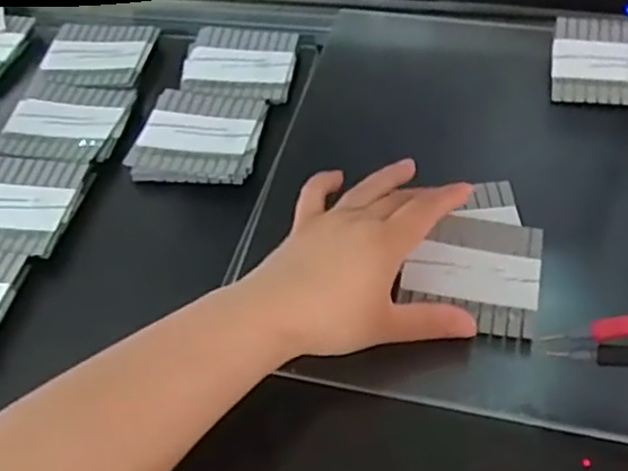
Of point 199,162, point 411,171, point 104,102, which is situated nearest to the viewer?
point 411,171

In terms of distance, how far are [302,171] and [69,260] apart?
0.657 ft

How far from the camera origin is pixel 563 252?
0.613 m

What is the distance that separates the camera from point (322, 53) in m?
0.564

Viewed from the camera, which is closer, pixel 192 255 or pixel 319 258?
pixel 319 258

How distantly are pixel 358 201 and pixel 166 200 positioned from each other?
0.514ft

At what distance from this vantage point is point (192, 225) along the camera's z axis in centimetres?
50.9

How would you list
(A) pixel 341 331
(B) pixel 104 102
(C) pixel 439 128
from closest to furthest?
(A) pixel 341 331 → (B) pixel 104 102 → (C) pixel 439 128

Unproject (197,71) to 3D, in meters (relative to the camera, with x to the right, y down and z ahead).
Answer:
(-0.086, -0.121, 0.541)

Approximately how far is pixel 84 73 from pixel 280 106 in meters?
0.149

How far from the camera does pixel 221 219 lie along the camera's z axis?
51.6 centimetres

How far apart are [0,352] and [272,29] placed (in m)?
0.310

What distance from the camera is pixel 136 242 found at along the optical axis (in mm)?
491

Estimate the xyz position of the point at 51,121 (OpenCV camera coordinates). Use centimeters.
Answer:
(-18.1, -7.9, 51.0)

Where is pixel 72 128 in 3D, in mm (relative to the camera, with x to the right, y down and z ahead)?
(-165, -73, 504)

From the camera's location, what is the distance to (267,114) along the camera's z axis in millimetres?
513

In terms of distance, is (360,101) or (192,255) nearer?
(192,255)

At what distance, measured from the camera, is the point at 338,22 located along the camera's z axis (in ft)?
1.895

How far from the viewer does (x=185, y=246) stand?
0.506 m

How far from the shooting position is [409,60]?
22.60 inches

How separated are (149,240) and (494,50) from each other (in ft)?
0.982

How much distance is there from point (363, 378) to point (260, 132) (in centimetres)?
19.0

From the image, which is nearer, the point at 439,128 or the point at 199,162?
the point at 199,162
